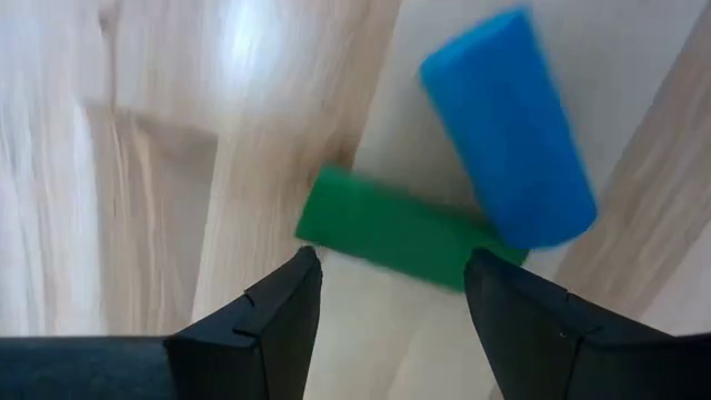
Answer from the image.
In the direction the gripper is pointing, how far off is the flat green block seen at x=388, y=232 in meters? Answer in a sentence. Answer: The forward distance from the fingertips along the approach axis to the flat green block seen at x=388, y=232 is 0.012 meters.
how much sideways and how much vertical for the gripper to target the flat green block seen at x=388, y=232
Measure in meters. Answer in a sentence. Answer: Aligning the claw with the flat green block seen at x=388, y=232 in the gripper frame takes 0.000 meters to the left and 0.006 meters up.
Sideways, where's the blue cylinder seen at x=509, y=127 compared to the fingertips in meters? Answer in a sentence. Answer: The lateral move that lines the hand up with the blue cylinder seen at x=509, y=127 is 0.029 meters to the right.
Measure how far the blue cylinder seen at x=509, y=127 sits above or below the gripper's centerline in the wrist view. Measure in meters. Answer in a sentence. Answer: The TCP, moving up or down in the tool frame to center on the blue cylinder seen at x=509, y=127, needs to go 0.042 meters up.
